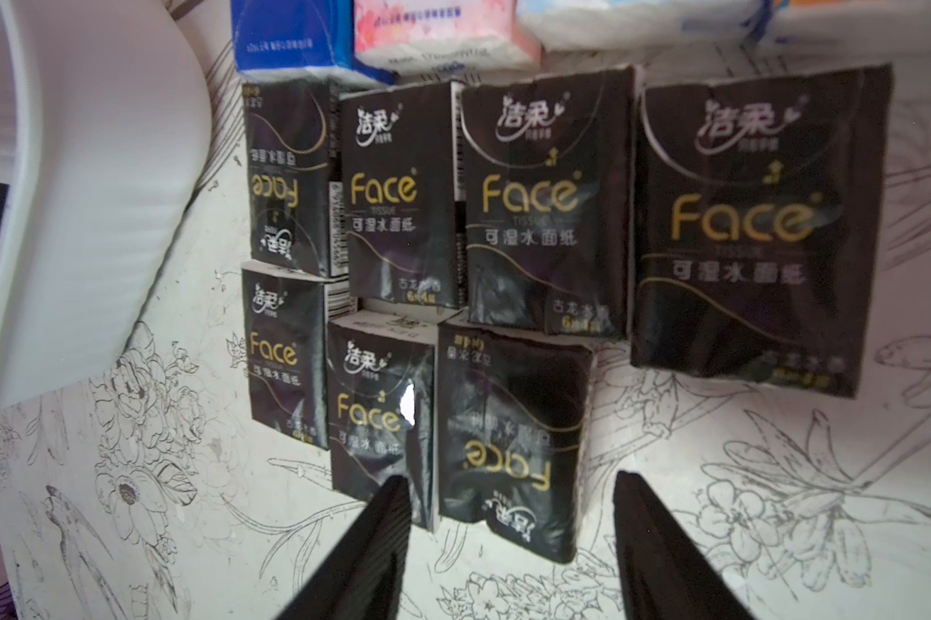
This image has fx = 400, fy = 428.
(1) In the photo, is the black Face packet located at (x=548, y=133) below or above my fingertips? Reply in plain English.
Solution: In the photo, the black Face packet located at (x=548, y=133) is above the fingertips.
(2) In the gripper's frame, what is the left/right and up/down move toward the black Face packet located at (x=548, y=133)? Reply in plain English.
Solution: Roughly 8 mm right and 71 mm up.
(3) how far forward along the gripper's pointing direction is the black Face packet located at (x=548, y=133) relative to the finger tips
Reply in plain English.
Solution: 43 mm forward.
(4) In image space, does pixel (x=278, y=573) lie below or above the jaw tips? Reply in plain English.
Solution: In the photo, pixel (x=278, y=573) is below the jaw tips.
